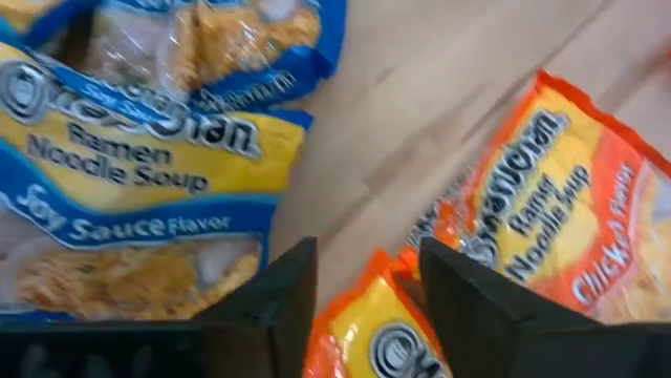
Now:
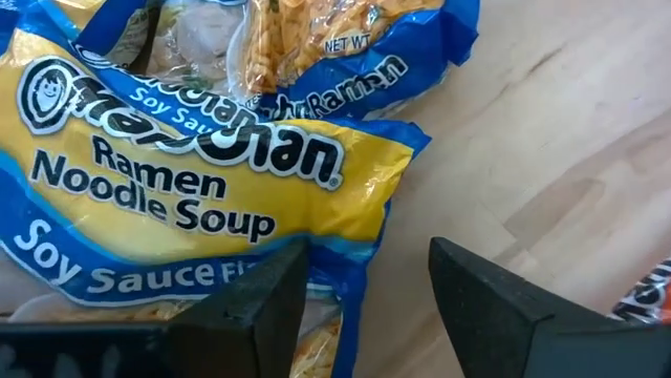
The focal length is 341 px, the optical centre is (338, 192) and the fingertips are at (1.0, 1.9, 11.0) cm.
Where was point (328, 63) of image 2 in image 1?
[241, 73]
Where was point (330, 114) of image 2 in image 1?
[243, 106]
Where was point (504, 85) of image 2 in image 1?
[362, 88]
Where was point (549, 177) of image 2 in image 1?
[389, 150]
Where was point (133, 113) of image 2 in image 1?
[93, 104]
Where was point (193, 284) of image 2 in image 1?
[148, 234]
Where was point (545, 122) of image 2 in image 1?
[387, 114]
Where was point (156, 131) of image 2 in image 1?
[112, 117]
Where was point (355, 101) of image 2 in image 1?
[261, 98]
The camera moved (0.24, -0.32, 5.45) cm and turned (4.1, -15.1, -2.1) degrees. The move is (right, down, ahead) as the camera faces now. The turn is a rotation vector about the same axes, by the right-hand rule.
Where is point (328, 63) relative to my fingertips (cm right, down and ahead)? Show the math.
Same point in image 1: (241, 73)
Lens distortion: small
Corrected for the turn = (241, 73) rotated by (-4.1, 15.1, 2.1) degrees = (338, 102)
Disparity in y = 102 - 63 = 39 px
Pixels from centre = 102 - 192 = -90 px
Depth = (focal length · move down - pixels from centre · move ahead) / disparity = (341 · (-0.32) - (-90) · 5.45) / 39 = (-109.12 - (-490.5)) / 39 = 381.38 / 39 = 9.8 cm
Right of the camera = (x - centre x) · depth / focal length = (328 - 338) · 9.8 / 341 = -0.3 cm
Down from the camera = (y - centre y) · depth / focal length = (63 - 192) · 9.8 / 341 = -3.7 cm
Offset = (right, down, depth) - fingertips = (-0.3, -3.7, 9.8) - (1.0, 1.9, 11.0) = (-1.3, -5.6, -1.2) cm
Would the fingertips close on that exact spot? no
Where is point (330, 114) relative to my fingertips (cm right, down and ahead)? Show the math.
Same point in image 1: (243, 106)
Lens distortion: small
Corrected for the turn = (243, 106) rotated by (-4.1, 15.1, 2.1) degrees = (339, 133)
Disparity in y = 133 - 114 = 19 px
Pixels from centre = 133 - 192 = -59 px
Depth = (focal length · move down - pixels from centre · move ahead) / disparity = (341 · (-0.32) - (-59) · 5.45) / 19 = (-109.12 - (-321.55)) / 19 = 212.43 / 19 = 11.2 cm
Right of the camera = (x - centre x) · depth / focal length = (330 - 338) · 11.2 / 341 = -0.3 cm
Down from the camera = (y - centre y) · depth / focal length = (114 - 192) · 11.2 / 341 = -2.6 cm
Offset = (right, down, depth) - fingertips = (-0.3, -2.6, 11.2) - (1.0, 1.9, 11.0) = (-1.3, -4.5, 0.2) cm
Would the fingertips close on that exact spot? no
